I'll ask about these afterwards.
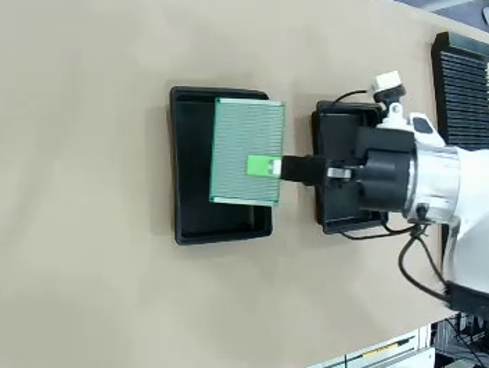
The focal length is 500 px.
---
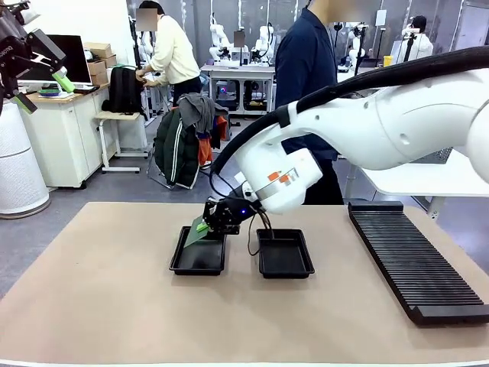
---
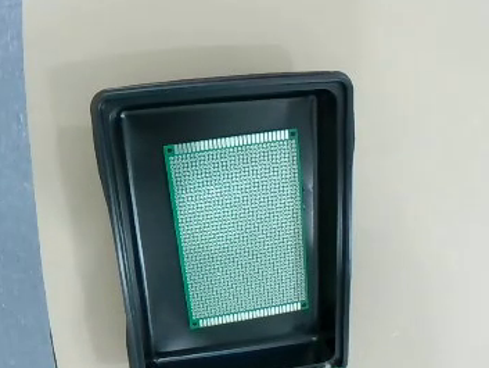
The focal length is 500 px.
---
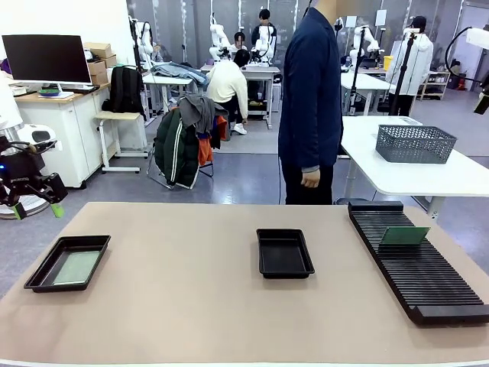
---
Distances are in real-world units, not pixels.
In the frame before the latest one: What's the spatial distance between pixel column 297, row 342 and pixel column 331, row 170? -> It's about 119 mm.
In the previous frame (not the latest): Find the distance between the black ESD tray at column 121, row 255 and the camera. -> Looks like 257 mm.
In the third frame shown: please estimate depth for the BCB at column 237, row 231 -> 300 mm from the camera.
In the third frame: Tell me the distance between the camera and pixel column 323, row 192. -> Estimated at 293 mm.
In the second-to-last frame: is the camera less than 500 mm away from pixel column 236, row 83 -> yes
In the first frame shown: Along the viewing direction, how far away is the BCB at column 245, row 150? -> Somewhere near 562 mm.
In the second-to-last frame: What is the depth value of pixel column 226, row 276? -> The depth is 305 mm.
